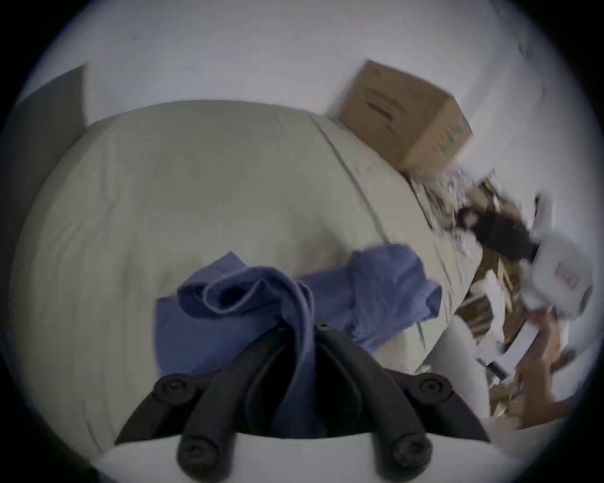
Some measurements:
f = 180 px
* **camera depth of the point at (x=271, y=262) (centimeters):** 24.9
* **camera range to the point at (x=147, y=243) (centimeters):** 19.4
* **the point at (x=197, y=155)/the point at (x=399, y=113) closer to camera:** point at (x=197, y=155)
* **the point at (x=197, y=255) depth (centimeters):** 21.5
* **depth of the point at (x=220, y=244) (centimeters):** 23.8
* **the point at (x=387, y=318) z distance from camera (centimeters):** 21.6
